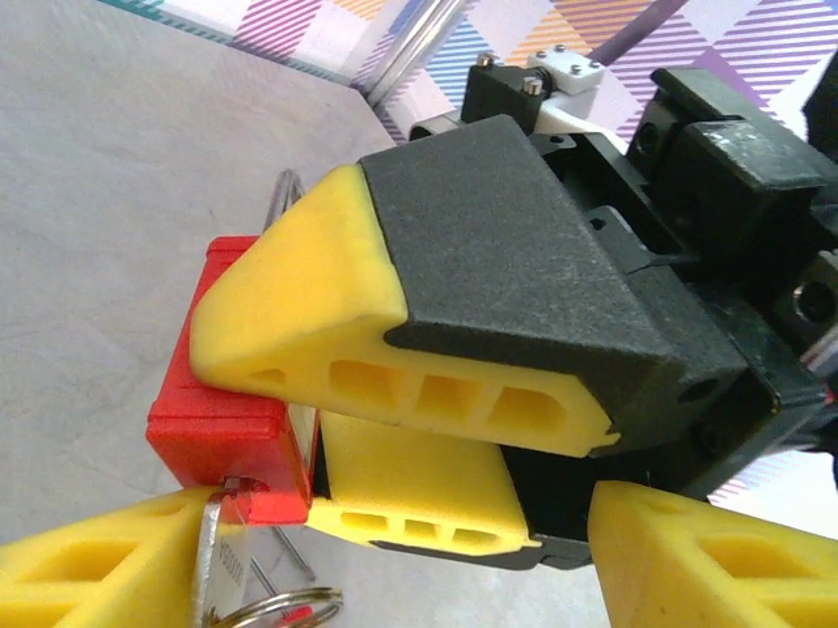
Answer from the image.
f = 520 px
Query: Compute the left/right, up/down and forward/back components of the move to the padlock at <216, 419>, in the hand frame. (Unit: inches) Leave out the unit. Count right and up and forward as positive.
Result: [-1.2, 1.0, -0.3]
Query: Tell me if the silver key at <211, 556> is further right than the fingers. Return a boolean.
Result: False
